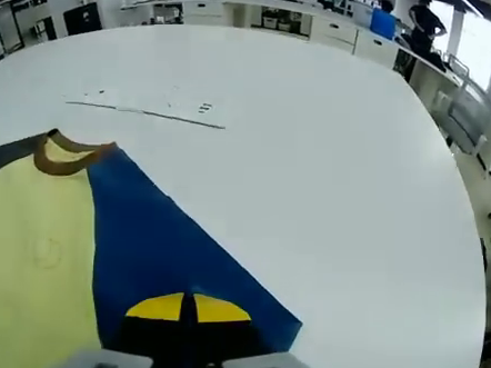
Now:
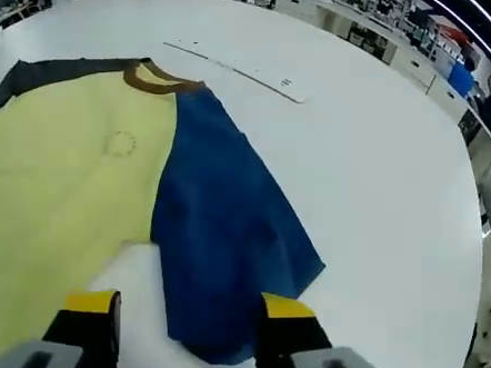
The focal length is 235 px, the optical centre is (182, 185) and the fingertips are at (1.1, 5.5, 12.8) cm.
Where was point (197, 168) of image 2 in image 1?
[126, 257]
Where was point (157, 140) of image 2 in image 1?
[79, 235]
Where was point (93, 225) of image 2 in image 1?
[48, 347]
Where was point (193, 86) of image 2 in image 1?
[105, 151]
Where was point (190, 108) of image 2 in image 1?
[105, 182]
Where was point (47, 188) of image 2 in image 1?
out of view
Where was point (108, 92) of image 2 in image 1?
[22, 186]
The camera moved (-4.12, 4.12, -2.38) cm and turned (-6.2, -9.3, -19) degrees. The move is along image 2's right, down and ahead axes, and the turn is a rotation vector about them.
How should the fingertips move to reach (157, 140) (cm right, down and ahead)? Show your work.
Match in image 1: (79, 235)
Lens distortion: too large to triangulate
Depth by eye ≈ 22.9 cm
Right of the camera ≈ -2.6 cm
Down from the camera ≈ -4.5 cm
From the fingertips = (right, down, depth) − fingertips = (-2.6, -4.5, 22.9) − (1.1, 5.5, 12.8) = (-3.7, -10.0, 10.1) cm
Would the fingertips close on that exact spot? no
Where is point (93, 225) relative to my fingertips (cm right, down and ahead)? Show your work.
Match in image 1: (48, 347)
Lens distortion: too large to triangulate
Depth by eye ≈ 17.8 cm
Right of the camera ≈ -7.2 cm
Down from the camera ≈ 3.2 cm
From the fingertips = (right, down, depth) − fingertips = (-7.2, 3.2, 17.8) − (1.1, 5.5, 12.8) = (-8.3, -2.3, 5.0) cm
Would the fingertips close on that exact spot? no
